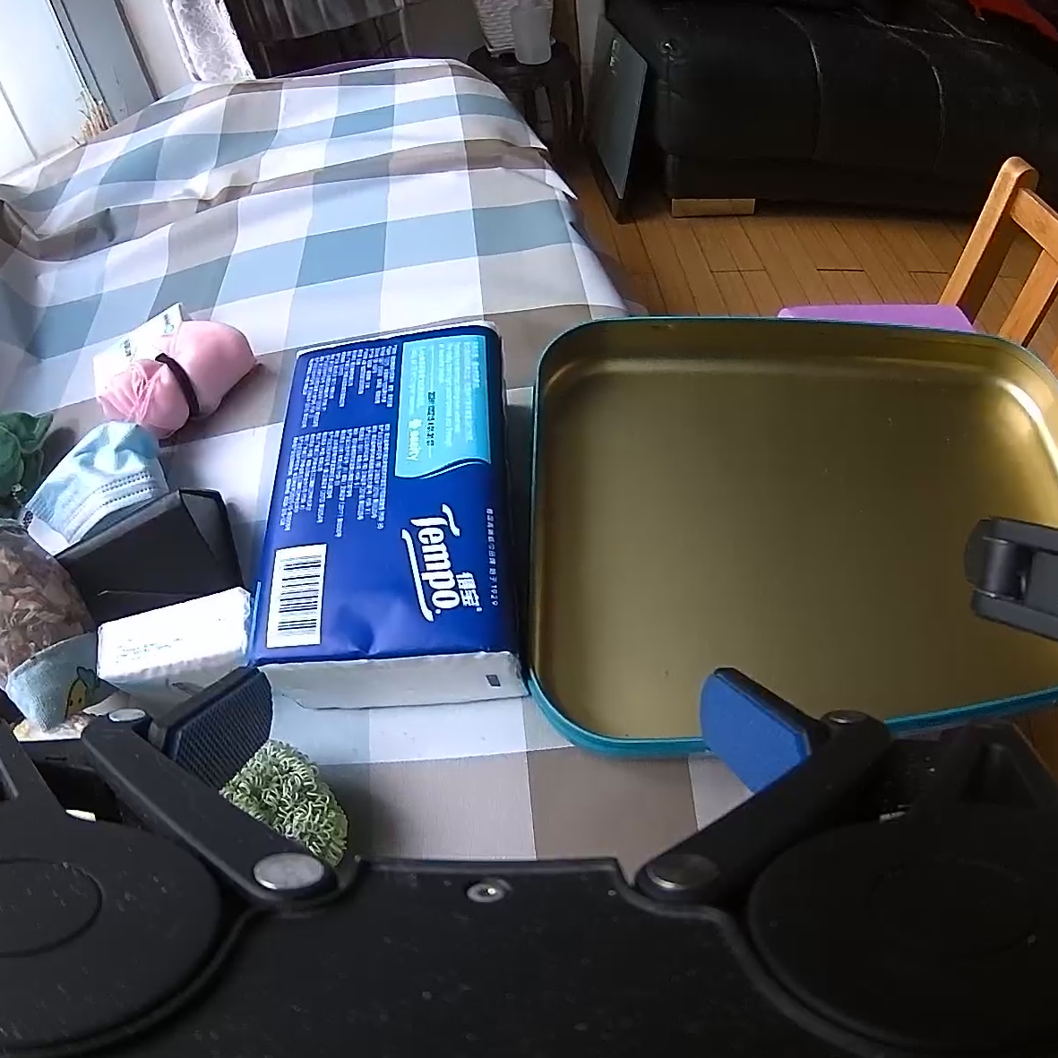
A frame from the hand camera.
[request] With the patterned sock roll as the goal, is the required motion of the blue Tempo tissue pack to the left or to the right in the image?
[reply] left
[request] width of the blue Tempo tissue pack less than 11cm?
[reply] yes
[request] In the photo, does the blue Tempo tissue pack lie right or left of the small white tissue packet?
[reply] right
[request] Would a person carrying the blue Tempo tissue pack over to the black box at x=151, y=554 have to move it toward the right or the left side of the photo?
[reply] left
